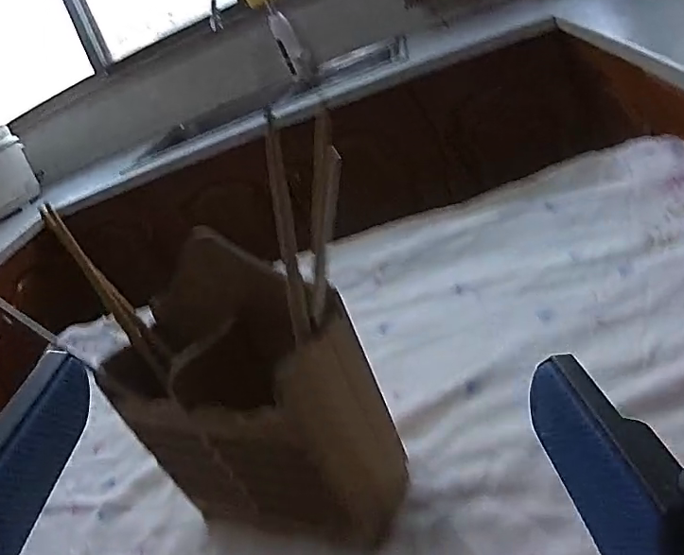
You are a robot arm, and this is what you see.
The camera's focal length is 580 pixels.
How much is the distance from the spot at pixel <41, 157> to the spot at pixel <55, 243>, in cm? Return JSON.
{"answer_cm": 77.3}
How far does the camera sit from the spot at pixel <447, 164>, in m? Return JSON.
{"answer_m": 1.331}
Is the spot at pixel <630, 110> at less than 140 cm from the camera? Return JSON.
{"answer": true}
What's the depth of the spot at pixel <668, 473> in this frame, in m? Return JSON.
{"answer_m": 0.074}
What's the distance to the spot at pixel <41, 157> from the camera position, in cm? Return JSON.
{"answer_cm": 208.7}
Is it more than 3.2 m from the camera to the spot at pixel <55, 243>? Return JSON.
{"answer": false}
